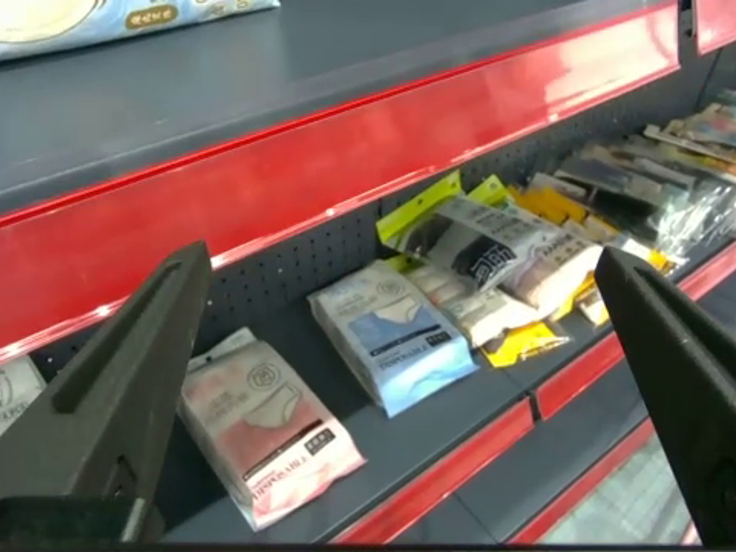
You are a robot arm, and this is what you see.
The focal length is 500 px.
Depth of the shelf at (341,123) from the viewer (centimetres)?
approx. 19.6 centimetres
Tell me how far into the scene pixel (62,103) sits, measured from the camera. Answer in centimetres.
approx. 19.6 centimetres
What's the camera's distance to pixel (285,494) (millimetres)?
approx. 467 millimetres
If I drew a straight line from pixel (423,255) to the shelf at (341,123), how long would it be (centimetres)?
approx. 48.5 centimetres
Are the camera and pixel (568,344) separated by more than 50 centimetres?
yep
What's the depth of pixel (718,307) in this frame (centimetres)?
approx. 110.6 centimetres
